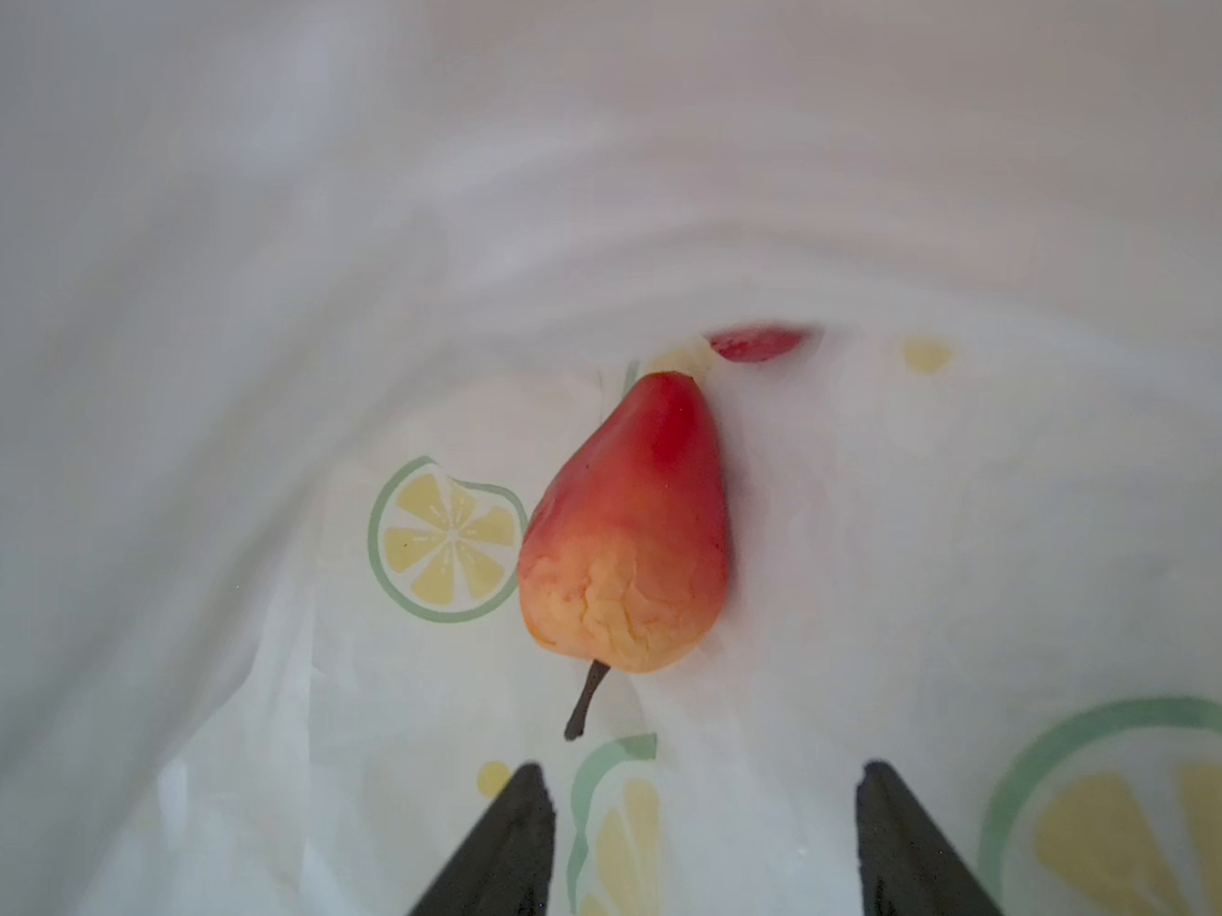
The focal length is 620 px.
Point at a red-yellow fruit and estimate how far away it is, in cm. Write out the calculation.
Location: (623, 541)
Edge pixels: (545, 493), (728, 542)
Span in the image = sqrt((728 - 545)^2 + (542 - 493)^2) = 189 px
Real span: about 4.6 cm
Distance from the camera = focal length * real span / span in the image = 620 * 4.6 / 189 = 15.1 cm
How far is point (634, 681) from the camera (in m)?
0.164
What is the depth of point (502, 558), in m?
0.209
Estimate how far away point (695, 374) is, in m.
0.170
